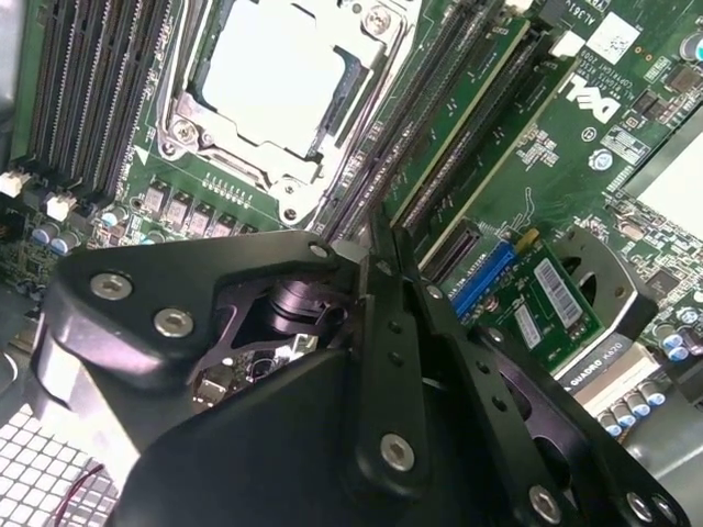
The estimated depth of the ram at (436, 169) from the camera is 6.7 in.
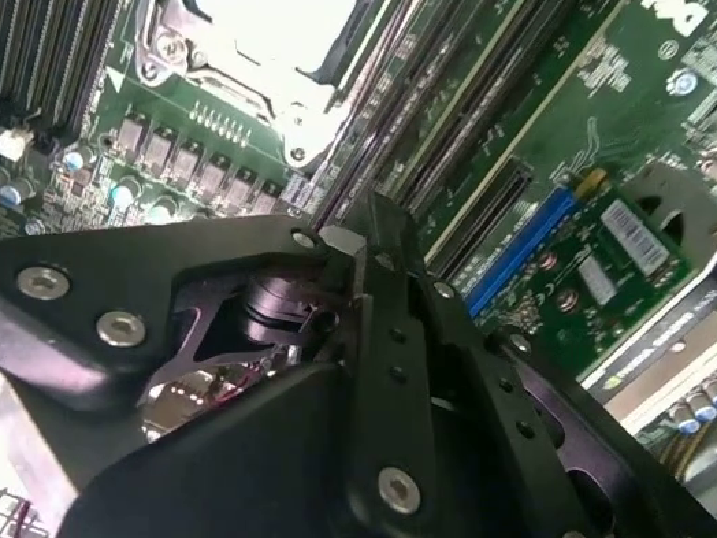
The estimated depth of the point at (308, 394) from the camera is 3.2 in.
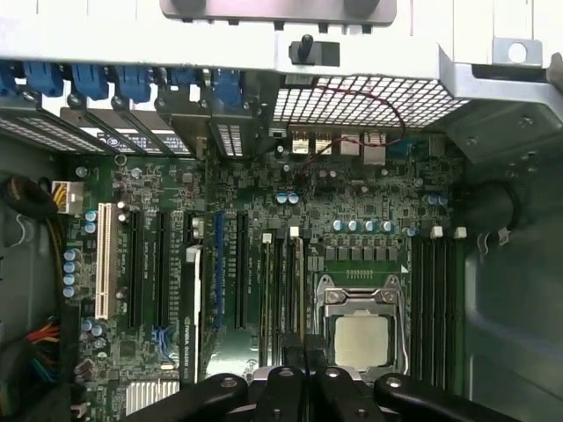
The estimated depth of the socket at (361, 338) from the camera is 10.9 in.
